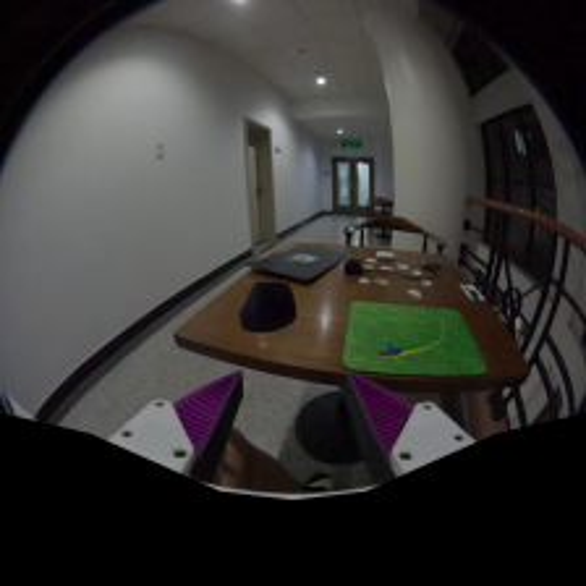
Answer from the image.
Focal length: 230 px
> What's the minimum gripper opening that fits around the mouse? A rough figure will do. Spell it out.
four inches
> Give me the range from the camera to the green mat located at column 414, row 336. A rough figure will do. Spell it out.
fourteen inches
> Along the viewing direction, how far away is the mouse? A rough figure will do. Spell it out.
sixteen inches
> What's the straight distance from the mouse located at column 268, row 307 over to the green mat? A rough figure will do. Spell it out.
eleven inches
